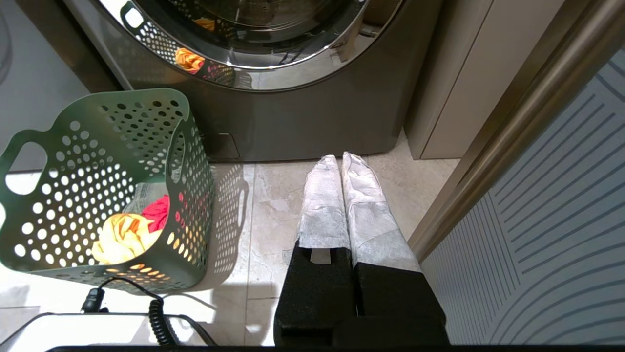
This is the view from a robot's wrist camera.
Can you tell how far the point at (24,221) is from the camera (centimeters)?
About 55.2 cm
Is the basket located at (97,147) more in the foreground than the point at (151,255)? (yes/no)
No
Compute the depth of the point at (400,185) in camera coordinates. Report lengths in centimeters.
About 90.1 cm
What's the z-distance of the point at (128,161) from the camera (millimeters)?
About 810 mm
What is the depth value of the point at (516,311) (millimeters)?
About 396 mm
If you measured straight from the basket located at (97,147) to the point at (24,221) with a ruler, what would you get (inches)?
About 9.1 in
